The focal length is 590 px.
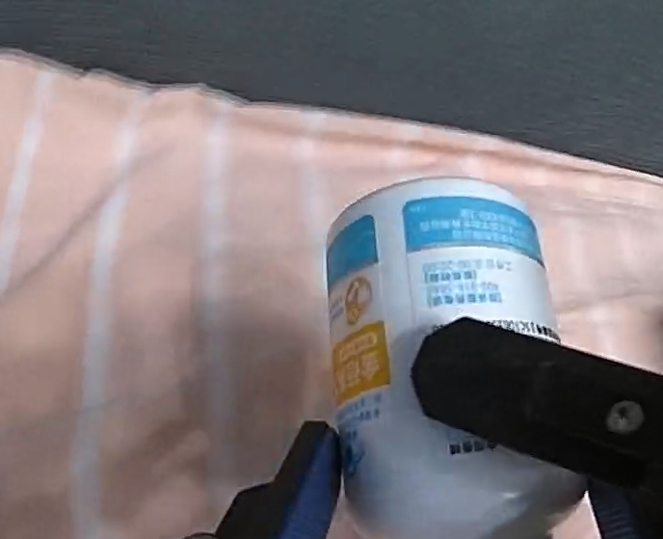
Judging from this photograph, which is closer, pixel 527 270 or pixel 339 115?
pixel 527 270

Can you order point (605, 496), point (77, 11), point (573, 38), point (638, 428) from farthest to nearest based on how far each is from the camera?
point (573, 38) > point (77, 11) > point (605, 496) > point (638, 428)

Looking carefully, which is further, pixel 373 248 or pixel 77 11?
pixel 77 11

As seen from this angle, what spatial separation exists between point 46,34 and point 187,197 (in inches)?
4.69

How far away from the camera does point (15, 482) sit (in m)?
0.172

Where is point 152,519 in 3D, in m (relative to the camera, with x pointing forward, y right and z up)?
(0.181, -0.064, -0.081)

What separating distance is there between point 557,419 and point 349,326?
52mm

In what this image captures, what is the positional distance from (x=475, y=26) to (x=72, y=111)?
21.7cm

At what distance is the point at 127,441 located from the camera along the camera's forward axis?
0.643 ft

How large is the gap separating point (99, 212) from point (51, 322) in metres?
0.060

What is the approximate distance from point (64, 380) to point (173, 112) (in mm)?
157

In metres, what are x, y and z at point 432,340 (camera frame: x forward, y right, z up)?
(0.089, 0.015, -0.011)

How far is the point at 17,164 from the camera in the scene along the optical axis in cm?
25.2

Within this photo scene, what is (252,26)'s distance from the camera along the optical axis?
11.23 inches

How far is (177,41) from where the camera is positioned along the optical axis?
0.935ft

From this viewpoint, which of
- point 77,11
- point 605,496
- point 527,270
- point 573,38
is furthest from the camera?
point 573,38

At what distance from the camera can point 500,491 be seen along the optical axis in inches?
3.50

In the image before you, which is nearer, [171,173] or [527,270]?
[527,270]

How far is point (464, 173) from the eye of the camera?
34.0cm

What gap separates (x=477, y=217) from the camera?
0.112m

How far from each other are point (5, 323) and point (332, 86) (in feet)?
0.673

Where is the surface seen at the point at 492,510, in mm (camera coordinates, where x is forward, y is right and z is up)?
(89, 25, -40)

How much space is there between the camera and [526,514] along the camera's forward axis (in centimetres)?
8.9
